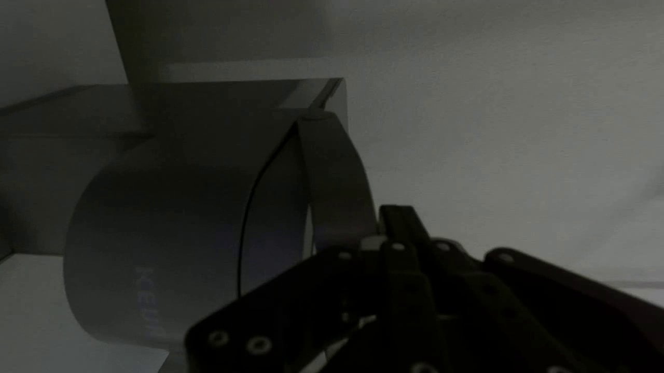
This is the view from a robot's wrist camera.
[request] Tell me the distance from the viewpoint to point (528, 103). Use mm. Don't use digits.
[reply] Six hundred twenty-six millimetres
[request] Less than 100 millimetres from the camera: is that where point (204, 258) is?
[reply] No
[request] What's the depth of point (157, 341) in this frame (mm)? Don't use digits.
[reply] One hundred eighty-seven millimetres
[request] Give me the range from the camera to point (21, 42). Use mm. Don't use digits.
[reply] Three hundred fifty-four millimetres
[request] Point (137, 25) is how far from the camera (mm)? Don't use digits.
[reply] Six hundred eighty-one millimetres
